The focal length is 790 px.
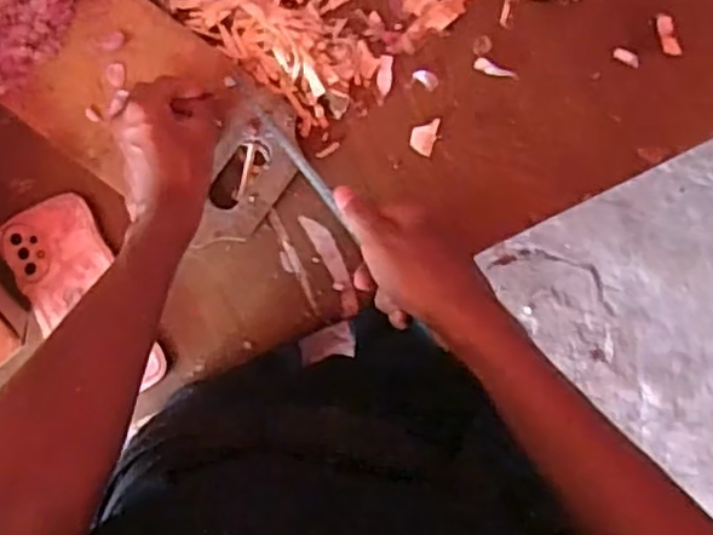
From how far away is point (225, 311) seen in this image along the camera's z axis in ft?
2.07

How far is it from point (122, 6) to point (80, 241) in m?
0.19

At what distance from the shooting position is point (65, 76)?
1.948 feet

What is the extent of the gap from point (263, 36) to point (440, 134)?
160mm

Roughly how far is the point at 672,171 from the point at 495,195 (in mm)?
895

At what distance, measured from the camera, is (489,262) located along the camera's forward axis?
1400 mm

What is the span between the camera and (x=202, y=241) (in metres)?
0.62

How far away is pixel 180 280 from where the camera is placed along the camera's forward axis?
2.031ft

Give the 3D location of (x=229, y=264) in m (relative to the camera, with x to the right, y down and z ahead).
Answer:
(-0.105, -0.003, 0.627)

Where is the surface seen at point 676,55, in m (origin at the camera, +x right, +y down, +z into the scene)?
(0.243, -0.167, 0.652)

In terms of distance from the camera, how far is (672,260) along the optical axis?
1.45 m

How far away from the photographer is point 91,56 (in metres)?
0.59

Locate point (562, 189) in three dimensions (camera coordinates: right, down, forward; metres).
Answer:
(0.156, -0.062, 0.649)

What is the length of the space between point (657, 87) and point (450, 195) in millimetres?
181

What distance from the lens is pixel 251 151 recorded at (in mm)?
623

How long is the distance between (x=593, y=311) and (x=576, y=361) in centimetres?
9.8

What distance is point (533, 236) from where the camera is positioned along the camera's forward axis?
1.41 meters

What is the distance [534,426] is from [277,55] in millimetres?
348
